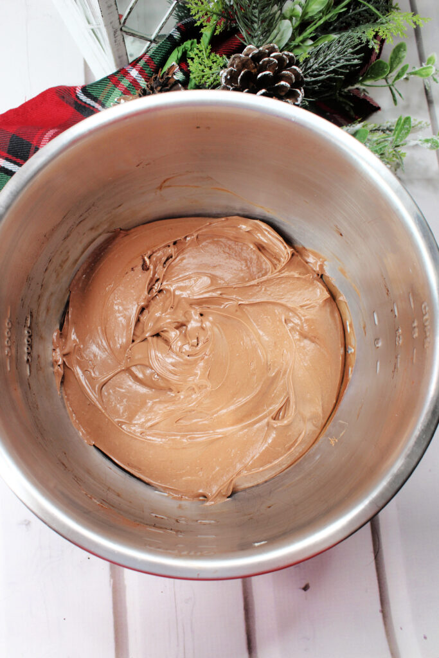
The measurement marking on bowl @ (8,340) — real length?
approximately 0.039 m
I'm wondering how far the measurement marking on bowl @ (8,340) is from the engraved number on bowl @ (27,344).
approximately 0.020 m
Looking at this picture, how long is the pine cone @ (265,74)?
approximately 0.050 m
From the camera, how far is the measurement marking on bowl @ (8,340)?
approximately 0.338 m
